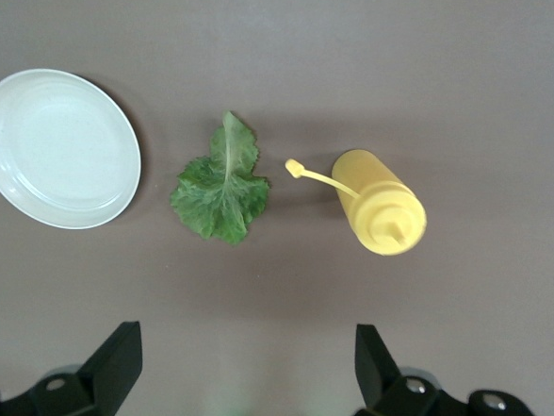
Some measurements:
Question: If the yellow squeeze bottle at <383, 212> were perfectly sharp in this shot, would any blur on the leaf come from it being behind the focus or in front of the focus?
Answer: Behind the focus

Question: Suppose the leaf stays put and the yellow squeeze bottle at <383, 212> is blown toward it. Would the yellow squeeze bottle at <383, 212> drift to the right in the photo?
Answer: No

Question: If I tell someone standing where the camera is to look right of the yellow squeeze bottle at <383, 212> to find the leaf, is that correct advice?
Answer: No

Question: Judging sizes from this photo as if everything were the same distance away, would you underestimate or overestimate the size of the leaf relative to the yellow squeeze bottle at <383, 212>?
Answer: Underestimate

